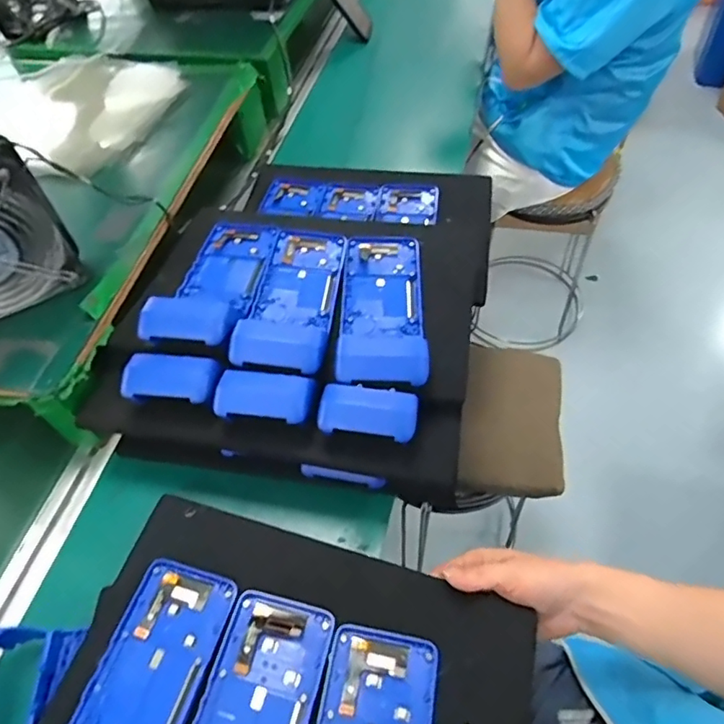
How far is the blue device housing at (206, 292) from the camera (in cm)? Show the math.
Endpoints: (270, 229), (167, 339)
Real size ≈ 15.9 cm
Size in pixels = √((270 - 167)² + (339 - 229)²) = 151 px
Focal length ≈ 540 px
Depth = focal length · real size / size in pixels = 540 · 15.9 / 151 = 56.9 cm
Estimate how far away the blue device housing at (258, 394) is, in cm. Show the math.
Endpoints: (215, 391), (311, 401)
Real size ≈ 8.2 cm
Size in pixels = √((311 - 215)² + (401 - 391)²) = 97 px
Depth = focal length · real size / size in pixels = 540 · 8.2 / 97 = 45.6 cm
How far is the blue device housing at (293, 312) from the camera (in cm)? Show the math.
Endpoints: (298, 233), (273, 368)
Real size ≈ 14.0 cm
Size in pixels = √((298 - 273)² + (368 - 233)²) = 137 px
Depth = focal length · real size / size in pixels = 540 · 14.0 / 137 = 55.2 cm
